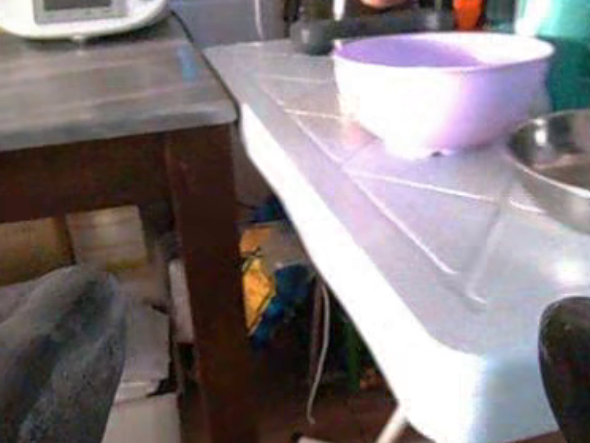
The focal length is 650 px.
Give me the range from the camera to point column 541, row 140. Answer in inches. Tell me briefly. Point column 541, row 140 sits 15.1 in from the camera.
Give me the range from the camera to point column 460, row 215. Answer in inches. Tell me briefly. Point column 460, row 215 sits 13.7 in from the camera.
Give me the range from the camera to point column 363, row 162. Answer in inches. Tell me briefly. Point column 363, row 162 sits 17.1 in from the camera.
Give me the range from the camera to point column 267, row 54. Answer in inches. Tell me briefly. Point column 267, row 54 sits 31.3 in from the camera.
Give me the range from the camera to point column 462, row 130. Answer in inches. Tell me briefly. Point column 462, row 130 sits 15.9 in from the camera.
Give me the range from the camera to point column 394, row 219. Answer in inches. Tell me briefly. Point column 394, row 219 sits 13.8 in from the camera.
